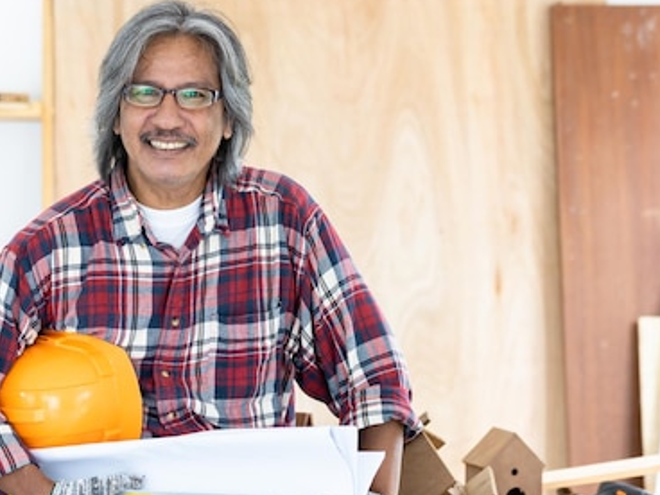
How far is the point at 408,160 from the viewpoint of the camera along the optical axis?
194 inches

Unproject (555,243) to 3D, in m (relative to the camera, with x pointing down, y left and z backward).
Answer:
(-0.01, -0.74, -4.97)

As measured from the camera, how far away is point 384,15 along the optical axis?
16.2ft

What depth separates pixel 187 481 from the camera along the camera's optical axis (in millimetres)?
2387

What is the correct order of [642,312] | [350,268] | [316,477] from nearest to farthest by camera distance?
[316,477], [350,268], [642,312]

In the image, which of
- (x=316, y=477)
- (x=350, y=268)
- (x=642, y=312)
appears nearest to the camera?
(x=316, y=477)

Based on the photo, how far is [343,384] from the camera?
2.77 m

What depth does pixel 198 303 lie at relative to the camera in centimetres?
273

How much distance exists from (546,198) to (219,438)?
288 cm

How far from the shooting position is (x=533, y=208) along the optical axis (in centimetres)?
496

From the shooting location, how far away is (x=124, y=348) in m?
2.68

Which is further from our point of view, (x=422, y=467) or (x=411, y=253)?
(x=411, y=253)

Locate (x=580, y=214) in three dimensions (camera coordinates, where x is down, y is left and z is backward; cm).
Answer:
(-11, -81, -488)

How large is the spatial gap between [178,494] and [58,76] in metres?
2.71

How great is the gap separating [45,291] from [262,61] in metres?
2.34

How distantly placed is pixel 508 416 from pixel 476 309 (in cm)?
37

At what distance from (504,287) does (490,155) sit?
1.45ft

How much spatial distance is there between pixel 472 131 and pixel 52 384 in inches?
106

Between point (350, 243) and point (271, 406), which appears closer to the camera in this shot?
point (271, 406)

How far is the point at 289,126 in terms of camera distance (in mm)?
4910

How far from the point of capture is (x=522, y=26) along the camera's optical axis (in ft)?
16.4

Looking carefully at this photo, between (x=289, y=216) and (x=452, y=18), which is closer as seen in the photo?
(x=289, y=216)

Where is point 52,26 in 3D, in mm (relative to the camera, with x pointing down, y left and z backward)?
(-721, 902, -4895)
